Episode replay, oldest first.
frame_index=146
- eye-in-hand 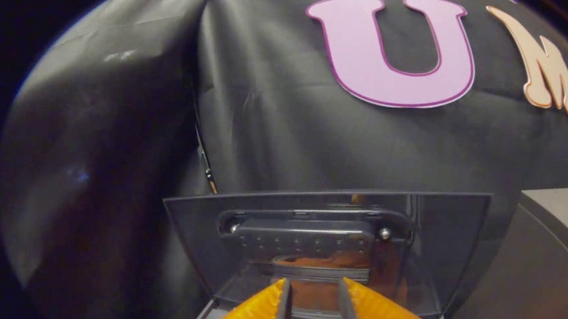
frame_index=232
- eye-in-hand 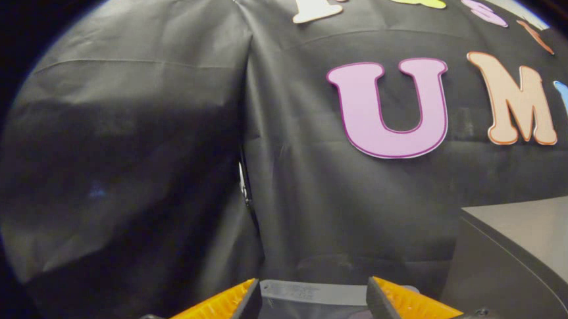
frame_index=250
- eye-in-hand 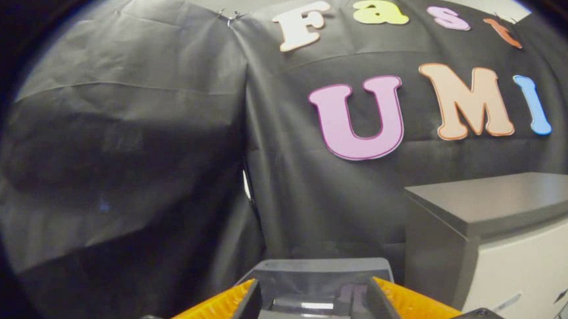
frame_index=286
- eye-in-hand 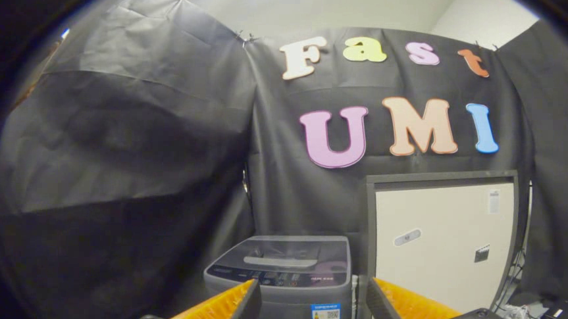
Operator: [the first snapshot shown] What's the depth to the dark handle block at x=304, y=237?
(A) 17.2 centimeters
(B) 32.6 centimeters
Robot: (A)
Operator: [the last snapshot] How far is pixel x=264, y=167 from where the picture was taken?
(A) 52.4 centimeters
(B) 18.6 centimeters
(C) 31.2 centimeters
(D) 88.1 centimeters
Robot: (D)
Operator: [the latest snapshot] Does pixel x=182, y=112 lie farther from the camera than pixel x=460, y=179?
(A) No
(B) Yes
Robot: (B)
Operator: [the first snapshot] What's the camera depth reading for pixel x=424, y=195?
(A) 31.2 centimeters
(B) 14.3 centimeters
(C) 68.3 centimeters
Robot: (B)
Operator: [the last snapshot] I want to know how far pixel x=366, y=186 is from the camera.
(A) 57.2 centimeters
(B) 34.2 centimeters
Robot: (B)
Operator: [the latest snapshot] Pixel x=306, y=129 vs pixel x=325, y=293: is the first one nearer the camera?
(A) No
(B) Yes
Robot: (A)
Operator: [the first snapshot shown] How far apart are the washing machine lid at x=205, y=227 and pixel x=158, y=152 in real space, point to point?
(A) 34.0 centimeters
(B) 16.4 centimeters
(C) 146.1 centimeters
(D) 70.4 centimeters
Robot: (B)
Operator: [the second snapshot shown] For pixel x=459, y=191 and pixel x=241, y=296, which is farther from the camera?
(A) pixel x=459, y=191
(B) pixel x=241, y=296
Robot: (A)
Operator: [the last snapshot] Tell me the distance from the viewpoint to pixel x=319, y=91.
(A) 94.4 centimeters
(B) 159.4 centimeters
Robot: (A)
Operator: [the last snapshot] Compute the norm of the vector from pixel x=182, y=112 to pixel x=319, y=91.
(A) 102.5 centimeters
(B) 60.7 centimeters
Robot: (B)
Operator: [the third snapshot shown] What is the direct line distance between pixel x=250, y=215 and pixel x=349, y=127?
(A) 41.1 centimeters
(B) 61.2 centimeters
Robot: (A)
